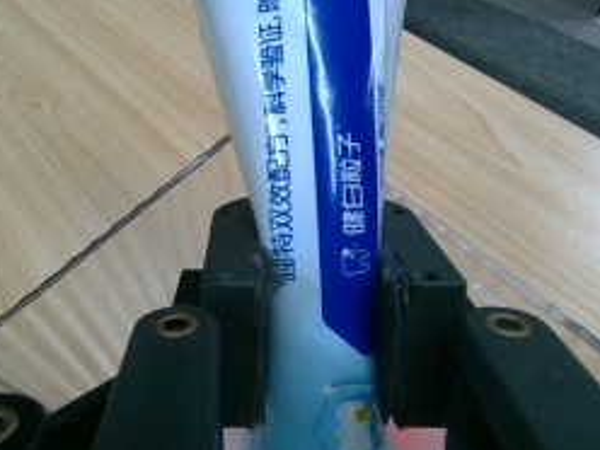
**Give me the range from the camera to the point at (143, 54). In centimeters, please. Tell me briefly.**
The point at (143, 54) is at a depth of 31.4cm.

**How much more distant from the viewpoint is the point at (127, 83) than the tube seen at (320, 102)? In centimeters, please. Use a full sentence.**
Depth-wise, the point at (127, 83) exceeds the tube seen at (320, 102) by 22.1cm.

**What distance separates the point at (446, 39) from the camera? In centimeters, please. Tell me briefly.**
The point at (446, 39) appears at a camera distance of 128.5cm.

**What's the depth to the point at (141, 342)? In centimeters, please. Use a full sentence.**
The distance between the lens and the point at (141, 342) is 6.6cm.

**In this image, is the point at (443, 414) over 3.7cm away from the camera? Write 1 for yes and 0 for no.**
1

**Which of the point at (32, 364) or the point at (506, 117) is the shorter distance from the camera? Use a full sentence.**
Of the two, the point at (32, 364) and the point at (506, 117), the one nearest the camera is the point at (32, 364).

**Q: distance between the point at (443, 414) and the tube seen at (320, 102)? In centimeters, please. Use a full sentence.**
Taking depth into account, the point at (443, 414) and the tube seen at (320, 102) are 5.0cm apart.

